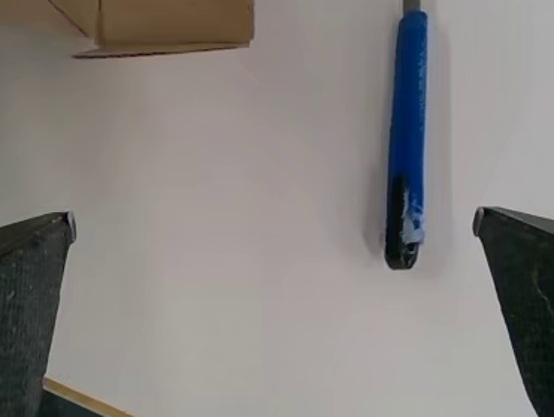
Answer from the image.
Next: the spot at pixel (547,402) or the spot at pixel (427,175), which is closer to the camera? the spot at pixel (547,402)
Can you tell how far the spot at pixel (527,348) is from the camera, in millimeters? 89 millimeters
is the spot at pixel (160,384) nearer to camera compared to the spot at pixel (368,14) yes
Would you say the spot at pixel (9,313) or the spot at pixel (296,359) is farther from the camera? the spot at pixel (296,359)
How far is the spot at pixel (427,175) away from the spot at pixel (368,14), in millimeters? 79 millimeters
How far off is the spot at pixel (296,359) from the spot at pixel (9,313), in millimeters? 152 millimeters
